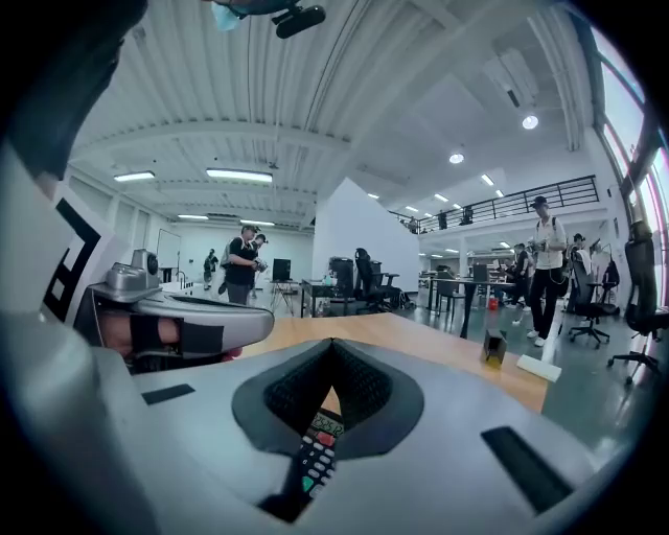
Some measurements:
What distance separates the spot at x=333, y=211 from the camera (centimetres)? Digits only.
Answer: 378.6
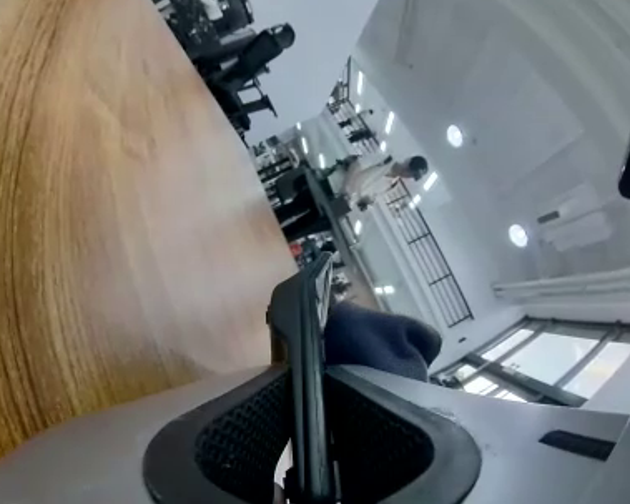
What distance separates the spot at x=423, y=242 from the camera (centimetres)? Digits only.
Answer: 633.5
